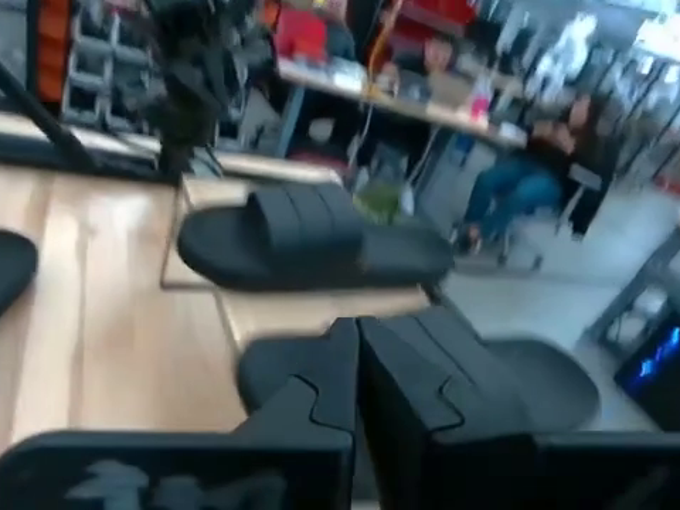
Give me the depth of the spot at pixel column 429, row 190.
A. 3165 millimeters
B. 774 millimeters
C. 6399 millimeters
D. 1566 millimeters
A. 3165 millimeters

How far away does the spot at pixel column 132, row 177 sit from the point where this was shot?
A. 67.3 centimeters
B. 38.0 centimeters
A. 67.3 centimeters

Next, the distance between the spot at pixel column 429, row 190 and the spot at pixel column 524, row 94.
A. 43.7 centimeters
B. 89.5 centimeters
B. 89.5 centimeters

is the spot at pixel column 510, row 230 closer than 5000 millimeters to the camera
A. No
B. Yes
B. Yes

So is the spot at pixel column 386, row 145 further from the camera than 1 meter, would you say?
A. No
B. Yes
B. Yes

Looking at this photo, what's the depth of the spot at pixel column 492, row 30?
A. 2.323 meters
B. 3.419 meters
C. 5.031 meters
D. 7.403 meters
B. 3.419 meters

